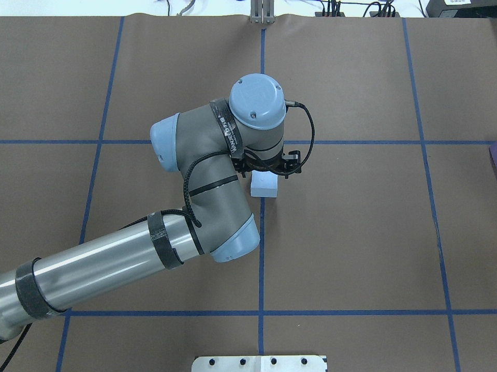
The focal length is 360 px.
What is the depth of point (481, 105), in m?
0.94
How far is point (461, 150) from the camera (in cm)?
89.7
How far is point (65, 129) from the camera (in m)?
0.90
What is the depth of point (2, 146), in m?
0.89
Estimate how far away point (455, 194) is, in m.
0.86
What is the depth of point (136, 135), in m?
0.90
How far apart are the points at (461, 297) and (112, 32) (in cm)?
111.1
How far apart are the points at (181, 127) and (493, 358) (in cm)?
75.6
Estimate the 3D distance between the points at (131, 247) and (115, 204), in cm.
40.1
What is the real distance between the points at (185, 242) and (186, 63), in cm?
65.0
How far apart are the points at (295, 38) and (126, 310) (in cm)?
81.4
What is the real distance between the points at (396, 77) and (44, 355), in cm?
104.1
